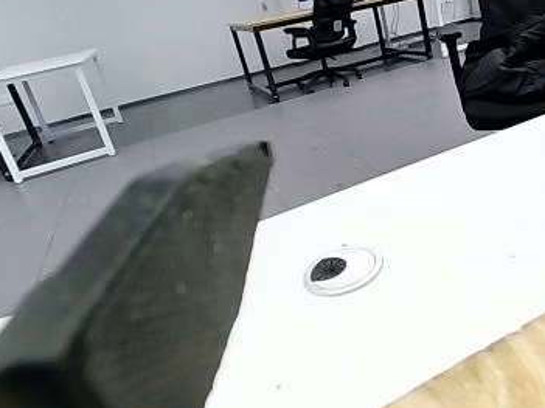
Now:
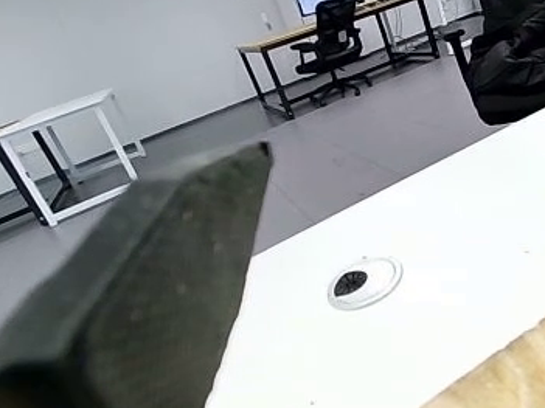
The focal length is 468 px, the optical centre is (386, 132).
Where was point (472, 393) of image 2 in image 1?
[449, 391]
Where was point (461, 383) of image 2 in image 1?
[439, 381]
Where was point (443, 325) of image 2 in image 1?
[421, 320]
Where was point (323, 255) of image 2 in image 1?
[300, 239]
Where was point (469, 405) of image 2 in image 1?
[445, 403]
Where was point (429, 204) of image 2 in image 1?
[415, 199]
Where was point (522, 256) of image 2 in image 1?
[506, 260]
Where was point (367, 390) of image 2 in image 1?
[338, 379]
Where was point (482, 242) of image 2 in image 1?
[466, 242]
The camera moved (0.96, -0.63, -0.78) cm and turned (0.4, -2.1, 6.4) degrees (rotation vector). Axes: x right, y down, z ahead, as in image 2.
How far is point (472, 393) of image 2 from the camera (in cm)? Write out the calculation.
Same point in image 1: (449, 391)
Lens distortion: small
Corrected for the turn = (449, 391) rotated by (-0.4, 2.1, -6.4) degrees = (496, 387)
Shift in x = 496 - 472 = 24 px
Pixels from centre = 496 - 386 = 110 px
Depth = (focal length × move right - pixels from centre × move ahead) / shift = (468 × 0.96 - 110 × (-0.78)) / 24 = (449.28 - (-85.8)) / 24 = 535.08 / 24 = 22.3 cm
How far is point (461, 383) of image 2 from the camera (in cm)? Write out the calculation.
Same point in image 1: (439, 381)
Lens distortion: small
Corrected for the turn = (439, 381) rotated by (-0.4, 2.1, -6.4) degrees = (485, 378)
Shift in x = 485 - 461 = 24 px
Pixels from centre = 485 - 386 = 99 px
Depth = (focal length × move right - pixels from centre × move ahead) / shift = (468 × 0.96 - 99 × (-0.78)) / 24 = (449.28 - (-77.22)) / 24 = 526.5 / 24 = 21.9 cm
